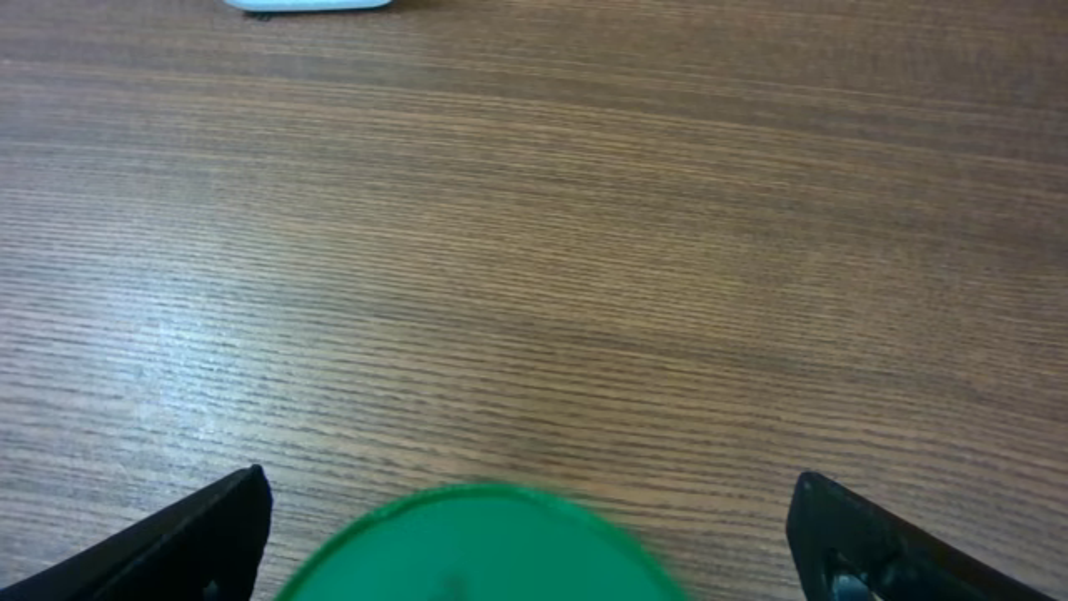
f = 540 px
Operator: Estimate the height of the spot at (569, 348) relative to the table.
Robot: About 0 millimeters
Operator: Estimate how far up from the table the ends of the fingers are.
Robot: About 65 millimeters
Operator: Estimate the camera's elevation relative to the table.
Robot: About 165 millimeters
